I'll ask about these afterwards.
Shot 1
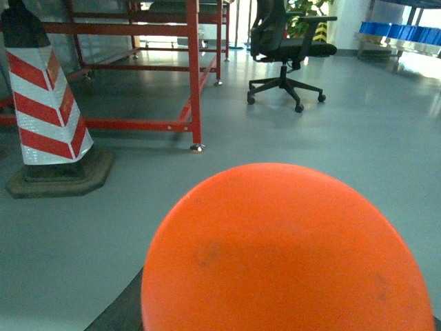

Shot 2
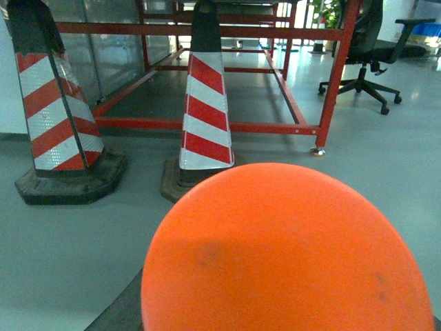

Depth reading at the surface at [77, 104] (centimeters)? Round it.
100 cm
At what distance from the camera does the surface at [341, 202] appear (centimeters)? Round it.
8 cm
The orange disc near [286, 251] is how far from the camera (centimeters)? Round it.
7 cm
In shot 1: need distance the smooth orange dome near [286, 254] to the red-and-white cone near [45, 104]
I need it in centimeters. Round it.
118 cm
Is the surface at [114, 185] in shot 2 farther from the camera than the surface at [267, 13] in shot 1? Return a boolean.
False
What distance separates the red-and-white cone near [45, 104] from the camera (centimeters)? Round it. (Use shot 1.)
101 cm
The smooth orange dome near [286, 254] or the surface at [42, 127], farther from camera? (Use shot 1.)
The surface at [42, 127]
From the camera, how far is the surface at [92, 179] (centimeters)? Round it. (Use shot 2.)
106 cm
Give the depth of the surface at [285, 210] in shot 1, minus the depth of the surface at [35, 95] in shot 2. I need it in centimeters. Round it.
-84 cm
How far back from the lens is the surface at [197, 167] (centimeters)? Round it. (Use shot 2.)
106 cm
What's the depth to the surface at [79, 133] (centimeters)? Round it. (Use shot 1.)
115 cm
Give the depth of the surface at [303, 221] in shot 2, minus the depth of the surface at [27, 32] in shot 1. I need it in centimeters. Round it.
-84 cm
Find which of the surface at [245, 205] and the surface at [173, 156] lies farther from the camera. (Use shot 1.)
The surface at [173, 156]
